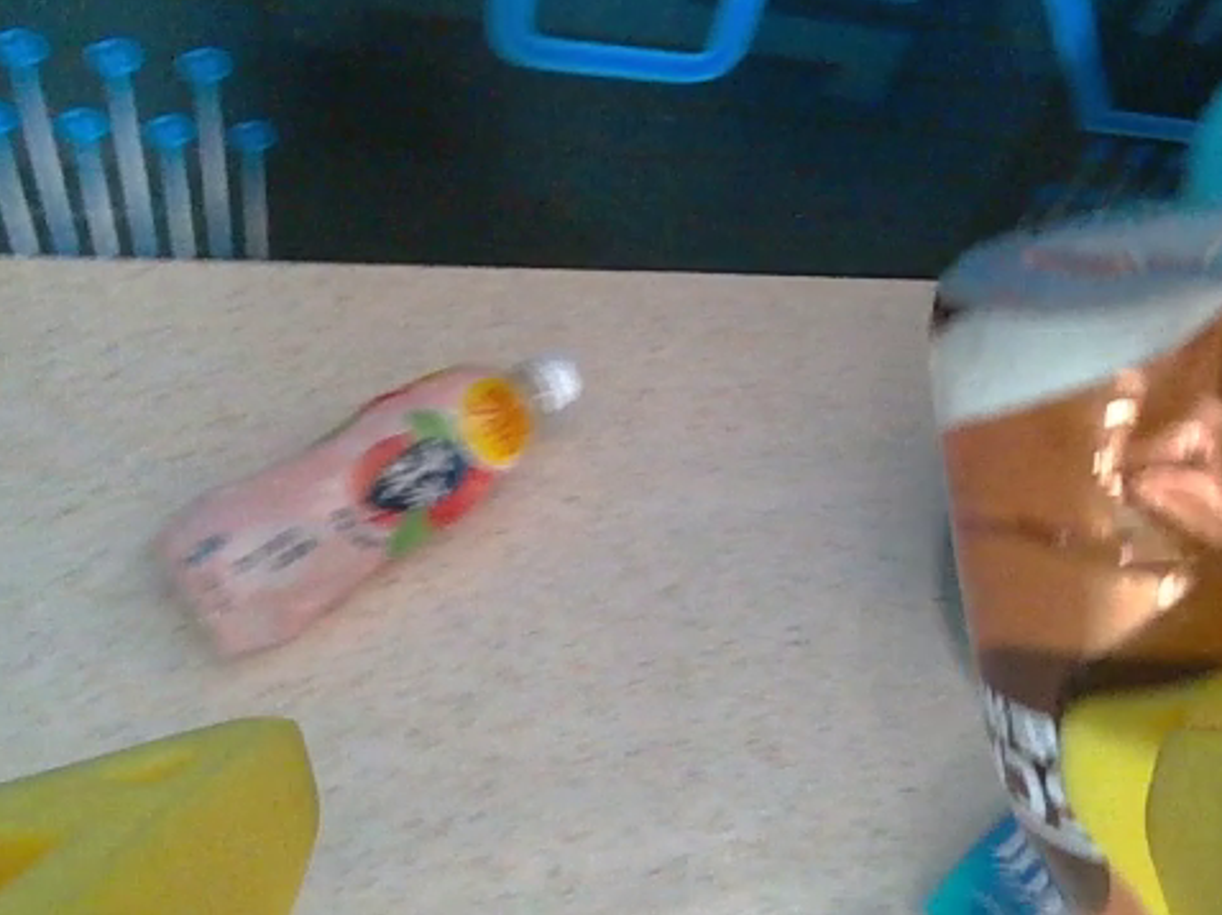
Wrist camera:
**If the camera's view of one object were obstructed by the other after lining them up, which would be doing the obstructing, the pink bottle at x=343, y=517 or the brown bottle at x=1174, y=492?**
The brown bottle

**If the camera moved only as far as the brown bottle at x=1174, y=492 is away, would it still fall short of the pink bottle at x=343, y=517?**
Yes

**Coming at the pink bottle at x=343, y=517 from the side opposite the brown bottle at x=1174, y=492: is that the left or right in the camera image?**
Left

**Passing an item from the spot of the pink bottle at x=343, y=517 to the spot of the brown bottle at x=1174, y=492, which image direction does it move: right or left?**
Right

